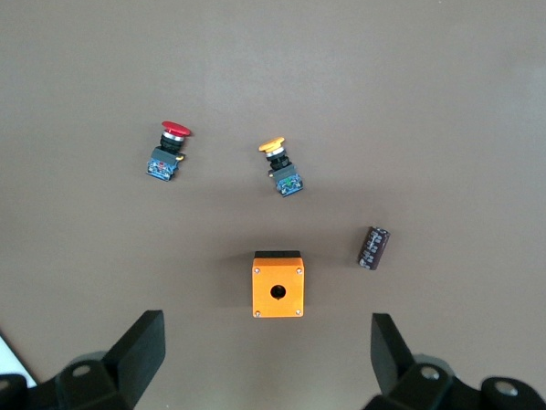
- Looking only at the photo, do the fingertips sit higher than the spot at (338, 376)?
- Yes.
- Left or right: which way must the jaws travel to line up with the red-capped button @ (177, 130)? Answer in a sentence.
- Relative to the end effector, the red-capped button @ (177, 130) falls on the left.
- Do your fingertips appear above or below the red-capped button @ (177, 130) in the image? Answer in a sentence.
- The fingertips appear below the red-capped button @ (177, 130) in the image.
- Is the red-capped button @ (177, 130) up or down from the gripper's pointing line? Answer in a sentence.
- In the gripper's frame, pointing straight at the red-capped button @ (177, 130) requires the gripper to move up.
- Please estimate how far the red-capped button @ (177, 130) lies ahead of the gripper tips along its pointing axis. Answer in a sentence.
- Measured along the approach axis, the fingertips are short of the red-capped button @ (177, 130) by 334 millimetres.
